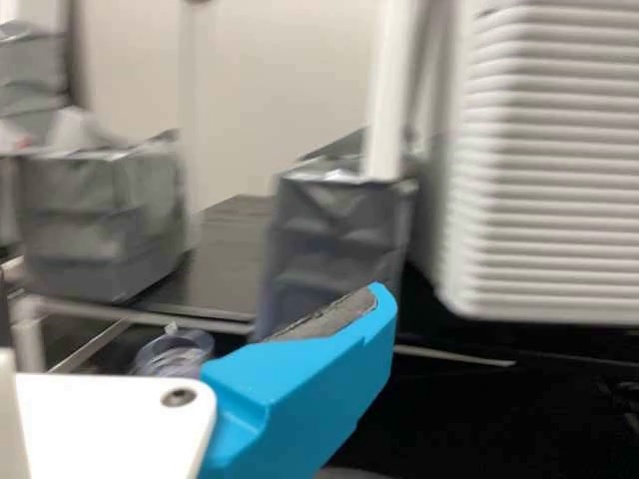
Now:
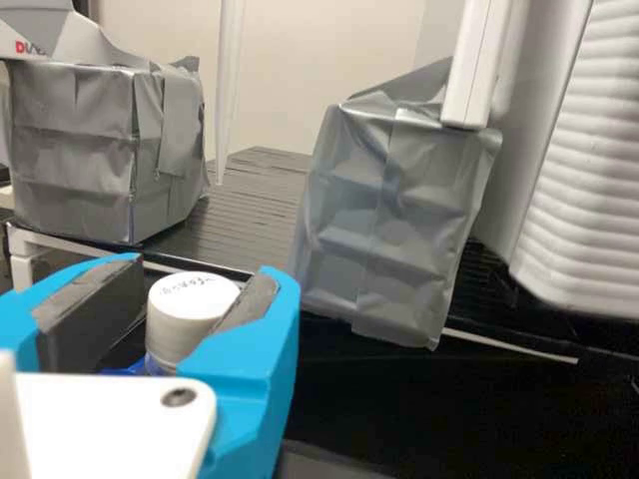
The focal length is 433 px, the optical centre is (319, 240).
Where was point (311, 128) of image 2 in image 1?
hidden
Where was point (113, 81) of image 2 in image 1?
[98, 166]
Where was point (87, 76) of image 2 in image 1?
[77, 164]
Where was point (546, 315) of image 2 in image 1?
[485, 325]
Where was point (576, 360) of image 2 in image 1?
[513, 363]
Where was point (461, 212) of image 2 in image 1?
[391, 247]
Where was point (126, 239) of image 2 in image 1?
[119, 297]
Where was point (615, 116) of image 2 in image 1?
[488, 166]
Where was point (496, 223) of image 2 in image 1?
[428, 251]
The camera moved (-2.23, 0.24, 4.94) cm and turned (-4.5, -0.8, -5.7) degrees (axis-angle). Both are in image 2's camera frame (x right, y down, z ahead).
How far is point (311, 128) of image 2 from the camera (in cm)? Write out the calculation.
Same point in image 1: hidden, so can't triangulate
Depth by eye ≈ 81.9 cm
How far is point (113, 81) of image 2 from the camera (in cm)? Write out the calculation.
Same point in image 1: (98, 166)
Lens distortion: small
Without the rotation = (98, 166) rotated by (4.5, 0.8, 5.7) degrees = (112, 109)
Disparity in y = 109 − 81 = 28 px
Pixels from centre = 109 − 240 = -131 px
Depth = (focal length × move down − pixels from centre × move ahead) / disparity = (433 × 0.24 − (-131) × 4.94) / 28 = (103.92 − (-647.14)) / 28 = 751.06 / 28 = 26.8 cm
